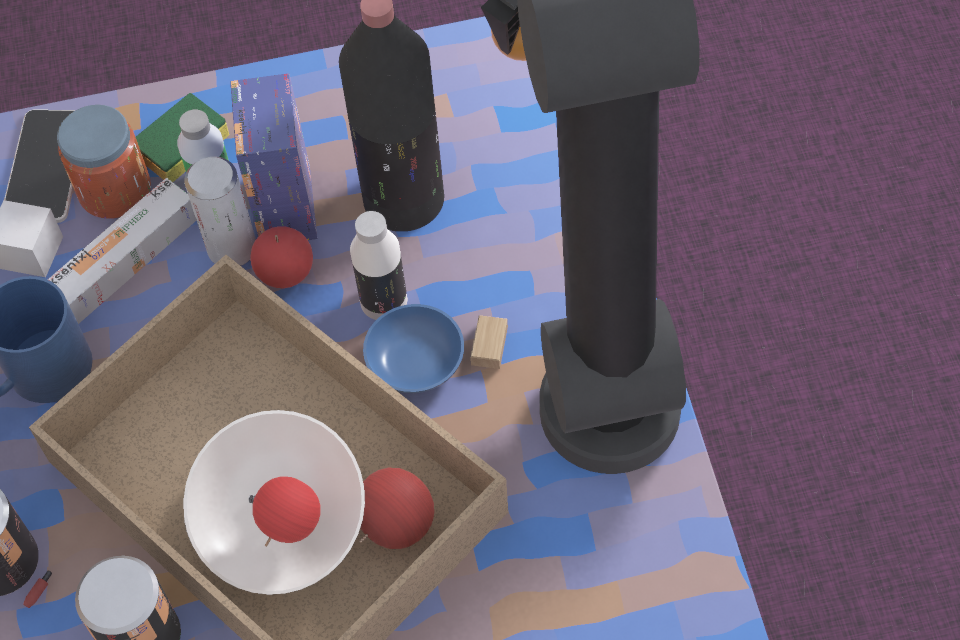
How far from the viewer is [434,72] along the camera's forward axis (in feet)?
6.304

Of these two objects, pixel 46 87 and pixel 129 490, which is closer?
pixel 129 490

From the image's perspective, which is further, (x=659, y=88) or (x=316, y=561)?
(x=316, y=561)

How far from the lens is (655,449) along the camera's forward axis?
1.636 m

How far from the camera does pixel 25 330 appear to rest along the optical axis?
1.747 m

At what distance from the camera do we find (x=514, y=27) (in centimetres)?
165.3

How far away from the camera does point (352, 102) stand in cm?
164.5

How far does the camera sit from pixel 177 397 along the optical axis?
1717 millimetres

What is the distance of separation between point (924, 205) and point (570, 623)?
1.344 m

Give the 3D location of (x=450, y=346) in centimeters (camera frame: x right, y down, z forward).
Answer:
(-3.0, 2.7, 172.6)

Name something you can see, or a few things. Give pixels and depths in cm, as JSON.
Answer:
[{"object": "bottle", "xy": [392, 118], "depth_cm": 164.4}, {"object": "box", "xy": [273, 154], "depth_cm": 167.6}]

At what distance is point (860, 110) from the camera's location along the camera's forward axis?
9.122 feet

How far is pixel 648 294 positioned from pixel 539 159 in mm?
403

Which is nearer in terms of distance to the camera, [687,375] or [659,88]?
[659,88]

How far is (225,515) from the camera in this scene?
1.608 meters

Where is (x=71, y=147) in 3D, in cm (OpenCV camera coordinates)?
(-42.2, -17.8, 175.4)

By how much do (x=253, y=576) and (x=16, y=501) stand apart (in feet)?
0.875

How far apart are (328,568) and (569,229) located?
396 millimetres
